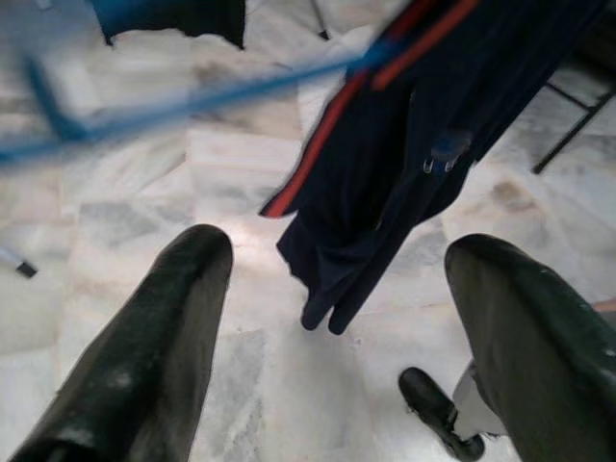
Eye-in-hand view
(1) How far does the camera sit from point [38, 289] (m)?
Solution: 0.822 meters
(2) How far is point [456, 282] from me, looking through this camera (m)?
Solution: 0.099 meters
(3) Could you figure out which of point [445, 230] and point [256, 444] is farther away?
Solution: point [445, 230]
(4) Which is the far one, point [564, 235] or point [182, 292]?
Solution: point [564, 235]
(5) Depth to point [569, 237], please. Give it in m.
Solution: 1.006 meters
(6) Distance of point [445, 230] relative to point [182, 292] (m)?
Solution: 0.971 meters
